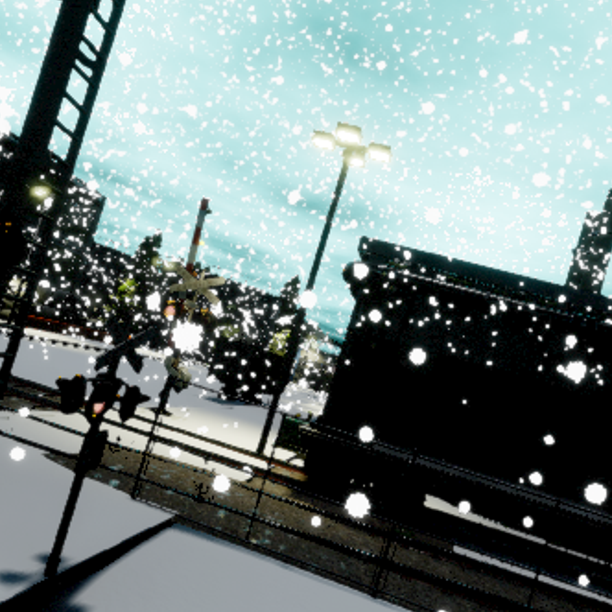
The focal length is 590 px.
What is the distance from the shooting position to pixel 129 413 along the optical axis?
636cm

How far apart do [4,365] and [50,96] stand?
172 inches

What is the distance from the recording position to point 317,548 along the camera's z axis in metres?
9.30

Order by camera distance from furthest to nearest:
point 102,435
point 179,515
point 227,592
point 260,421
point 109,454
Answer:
point 260,421
point 109,454
point 179,515
point 227,592
point 102,435

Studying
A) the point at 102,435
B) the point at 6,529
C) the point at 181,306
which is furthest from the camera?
the point at 181,306

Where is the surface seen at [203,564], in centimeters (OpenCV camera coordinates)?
(-141, 360, 779)

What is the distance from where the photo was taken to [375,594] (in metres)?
8.24

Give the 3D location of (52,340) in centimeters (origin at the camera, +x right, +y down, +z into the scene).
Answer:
(-1725, 258, 3986)

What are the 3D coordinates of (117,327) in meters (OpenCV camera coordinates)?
(-1.86, 0.25, 5.78)

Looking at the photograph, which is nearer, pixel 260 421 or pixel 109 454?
pixel 109 454

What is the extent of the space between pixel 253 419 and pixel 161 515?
1815 cm

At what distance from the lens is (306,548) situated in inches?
362

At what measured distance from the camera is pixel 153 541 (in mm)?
8177

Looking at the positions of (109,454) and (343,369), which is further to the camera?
(343,369)

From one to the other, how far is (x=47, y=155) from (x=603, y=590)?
13.9 meters

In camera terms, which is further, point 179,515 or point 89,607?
point 179,515

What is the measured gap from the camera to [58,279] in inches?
2423

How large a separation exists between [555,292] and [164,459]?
23895 mm

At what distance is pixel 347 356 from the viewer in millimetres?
14309

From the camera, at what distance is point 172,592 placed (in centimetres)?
676

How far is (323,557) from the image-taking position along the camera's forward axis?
9030 millimetres

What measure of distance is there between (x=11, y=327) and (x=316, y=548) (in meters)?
6.15

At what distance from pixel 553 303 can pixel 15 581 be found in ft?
98.3
